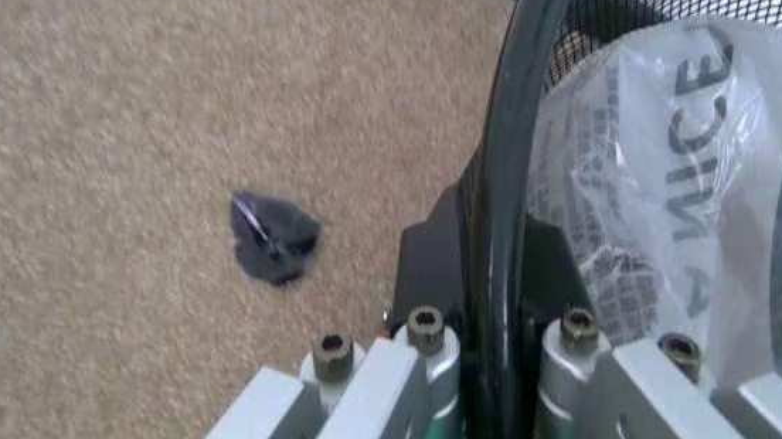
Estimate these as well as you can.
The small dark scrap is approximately 57 mm in width.
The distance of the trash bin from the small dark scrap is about 264 mm.
